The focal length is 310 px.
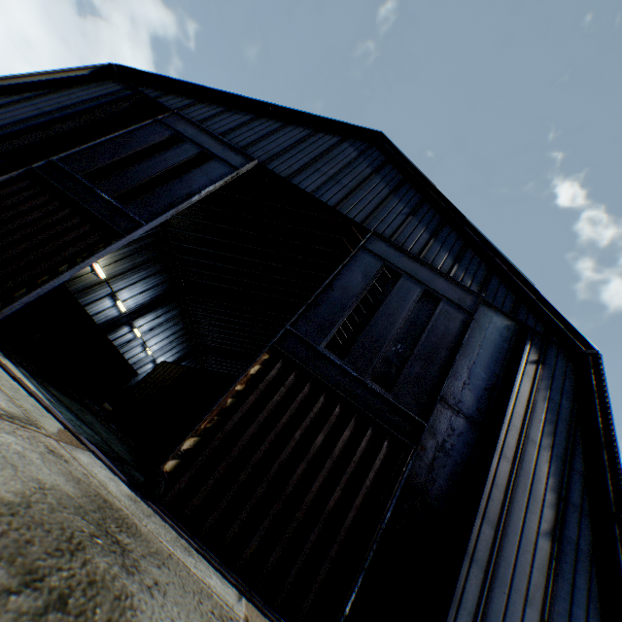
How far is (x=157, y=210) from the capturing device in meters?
10.5

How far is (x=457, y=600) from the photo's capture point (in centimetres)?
646

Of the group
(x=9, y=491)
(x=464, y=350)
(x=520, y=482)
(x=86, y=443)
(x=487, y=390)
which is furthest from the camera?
(x=464, y=350)

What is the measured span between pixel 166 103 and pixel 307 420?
50.2ft

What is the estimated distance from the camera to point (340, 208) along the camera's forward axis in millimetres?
12469

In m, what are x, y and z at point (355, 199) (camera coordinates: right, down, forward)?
(1.84, -4.63, 12.94)

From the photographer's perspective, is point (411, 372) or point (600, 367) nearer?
point (411, 372)

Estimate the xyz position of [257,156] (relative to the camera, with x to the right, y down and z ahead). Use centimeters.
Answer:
(-231, -659, 1330)

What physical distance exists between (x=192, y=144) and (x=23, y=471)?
507 inches

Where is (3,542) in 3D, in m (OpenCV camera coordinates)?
(-2.31, 1.74, 2.33)

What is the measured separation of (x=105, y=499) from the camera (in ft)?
14.6

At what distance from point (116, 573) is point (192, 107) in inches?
670

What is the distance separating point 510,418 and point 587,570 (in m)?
3.44

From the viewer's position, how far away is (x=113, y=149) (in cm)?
1170

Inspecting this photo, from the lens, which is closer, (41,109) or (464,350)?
(464,350)

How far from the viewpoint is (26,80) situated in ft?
42.5

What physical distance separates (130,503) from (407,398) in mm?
6570

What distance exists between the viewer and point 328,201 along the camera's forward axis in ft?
41.2

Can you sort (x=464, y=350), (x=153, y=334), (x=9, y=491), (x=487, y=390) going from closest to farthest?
1. (x=9, y=491)
2. (x=487, y=390)
3. (x=464, y=350)
4. (x=153, y=334)

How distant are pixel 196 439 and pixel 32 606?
202 inches

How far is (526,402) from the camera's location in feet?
30.3

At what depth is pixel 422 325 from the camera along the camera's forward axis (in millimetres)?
10062
